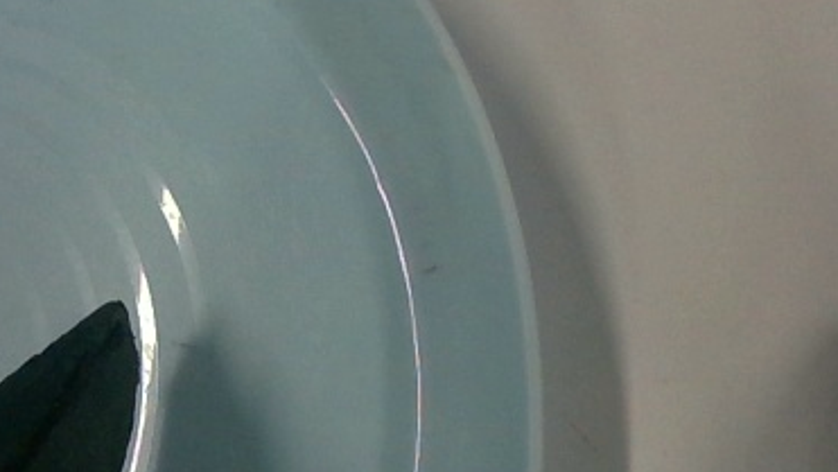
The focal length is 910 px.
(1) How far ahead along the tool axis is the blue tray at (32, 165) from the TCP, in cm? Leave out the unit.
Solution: 2.4
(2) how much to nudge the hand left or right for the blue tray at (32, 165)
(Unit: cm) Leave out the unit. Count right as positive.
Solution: -6.1
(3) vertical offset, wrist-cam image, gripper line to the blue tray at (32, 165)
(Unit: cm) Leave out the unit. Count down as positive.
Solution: -0.8
